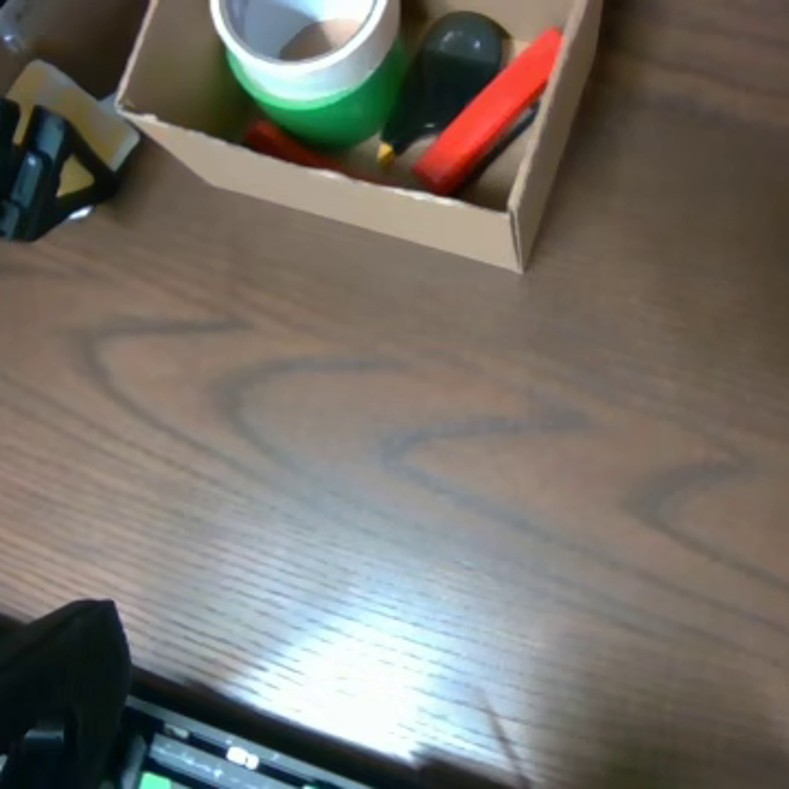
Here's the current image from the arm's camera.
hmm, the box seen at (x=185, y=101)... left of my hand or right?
left
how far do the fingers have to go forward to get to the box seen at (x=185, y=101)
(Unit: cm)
31.7cm
